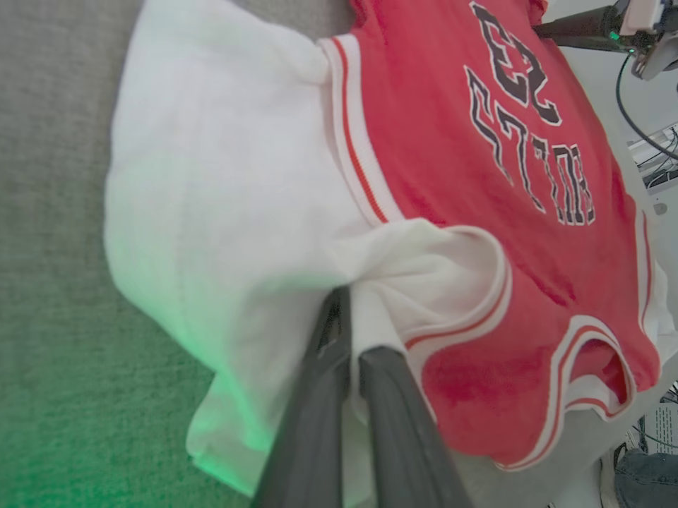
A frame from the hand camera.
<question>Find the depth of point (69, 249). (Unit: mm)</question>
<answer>Approximately 78 millimeters.</answer>
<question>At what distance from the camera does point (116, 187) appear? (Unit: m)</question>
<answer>Approximately 0.079 meters.</answer>
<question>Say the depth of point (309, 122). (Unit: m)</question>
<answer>Approximately 0.116 meters.</answer>
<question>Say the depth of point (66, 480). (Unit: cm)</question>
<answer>Approximately 7.2 centimeters.</answer>
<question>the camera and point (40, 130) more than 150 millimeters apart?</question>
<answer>No.</answer>
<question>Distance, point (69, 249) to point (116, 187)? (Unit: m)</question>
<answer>Approximately 0.017 meters.</answer>
